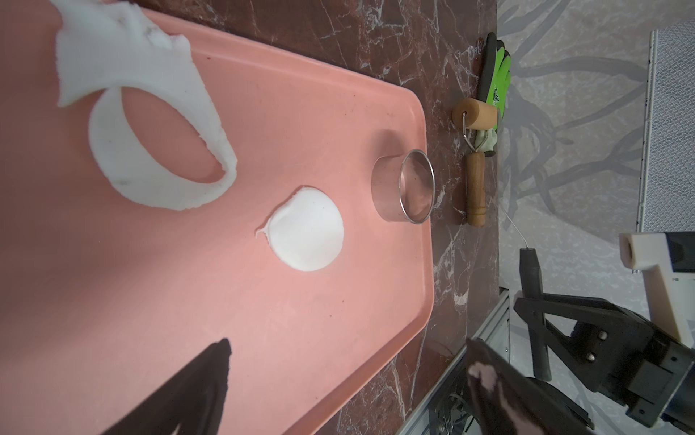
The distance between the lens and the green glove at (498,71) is 46 centimetres.
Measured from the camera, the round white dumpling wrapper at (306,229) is 19 centimetres away.
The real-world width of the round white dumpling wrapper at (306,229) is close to 6 centimetres.
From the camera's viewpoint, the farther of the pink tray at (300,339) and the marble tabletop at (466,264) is the marble tabletop.
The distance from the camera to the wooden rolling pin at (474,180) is 40 centimetres.
